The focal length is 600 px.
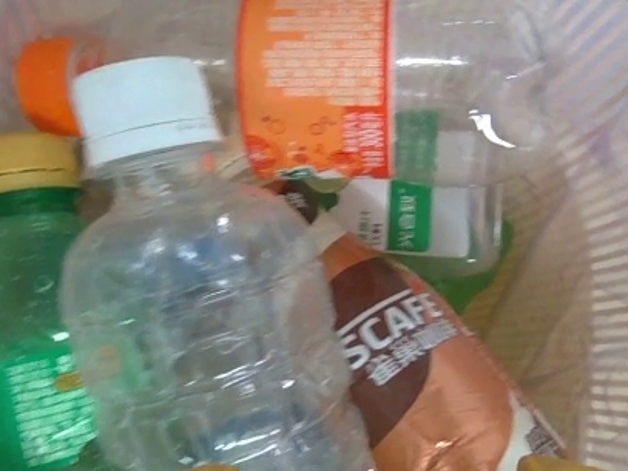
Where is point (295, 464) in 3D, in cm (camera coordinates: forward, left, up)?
(14.2, 0.4, -5.5)

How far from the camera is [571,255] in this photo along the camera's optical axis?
235mm

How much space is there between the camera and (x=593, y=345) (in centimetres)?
22.1

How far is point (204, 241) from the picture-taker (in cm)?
15.0

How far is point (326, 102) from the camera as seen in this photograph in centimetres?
16.5

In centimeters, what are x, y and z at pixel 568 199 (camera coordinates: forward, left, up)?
(23.6, -10.3, 1.5)

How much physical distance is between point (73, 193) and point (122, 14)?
5.4 centimetres

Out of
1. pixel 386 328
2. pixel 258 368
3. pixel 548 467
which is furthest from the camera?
pixel 386 328

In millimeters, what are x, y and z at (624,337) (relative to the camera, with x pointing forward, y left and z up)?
(204, -111, -36)

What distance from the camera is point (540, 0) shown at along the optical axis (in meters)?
0.178

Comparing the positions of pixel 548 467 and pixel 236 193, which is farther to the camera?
pixel 236 193

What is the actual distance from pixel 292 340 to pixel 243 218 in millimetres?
33

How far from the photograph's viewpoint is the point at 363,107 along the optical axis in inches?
6.46

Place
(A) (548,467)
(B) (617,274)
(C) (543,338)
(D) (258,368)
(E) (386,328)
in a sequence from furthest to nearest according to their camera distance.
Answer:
(C) (543,338)
(B) (617,274)
(E) (386,328)
(D) (258,368)
(A) (548,467)

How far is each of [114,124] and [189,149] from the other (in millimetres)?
18

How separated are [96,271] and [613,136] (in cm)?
17.5

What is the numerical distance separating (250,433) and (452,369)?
2.45 inches

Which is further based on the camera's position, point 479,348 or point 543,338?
point 543,338

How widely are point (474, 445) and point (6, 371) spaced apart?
12.5 centimetres

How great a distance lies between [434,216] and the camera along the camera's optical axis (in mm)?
216

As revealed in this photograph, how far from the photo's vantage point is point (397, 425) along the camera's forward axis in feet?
0.534

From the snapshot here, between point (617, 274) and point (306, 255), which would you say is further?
point (617, 274)

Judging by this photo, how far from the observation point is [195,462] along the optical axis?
0.142m
